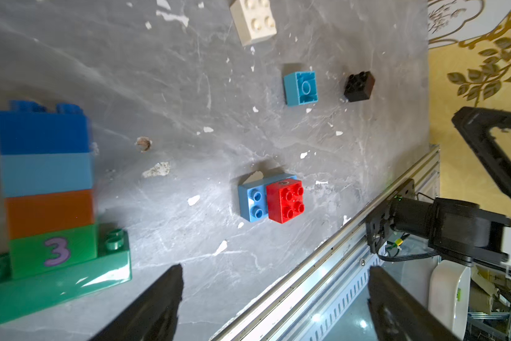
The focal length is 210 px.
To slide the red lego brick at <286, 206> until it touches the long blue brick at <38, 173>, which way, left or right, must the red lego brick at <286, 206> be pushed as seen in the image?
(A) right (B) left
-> B
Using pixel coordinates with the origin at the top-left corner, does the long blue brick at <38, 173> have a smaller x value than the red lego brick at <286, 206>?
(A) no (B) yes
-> B
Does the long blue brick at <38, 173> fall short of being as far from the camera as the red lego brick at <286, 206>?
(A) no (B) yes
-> B
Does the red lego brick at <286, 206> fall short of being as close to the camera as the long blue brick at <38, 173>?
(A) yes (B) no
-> A
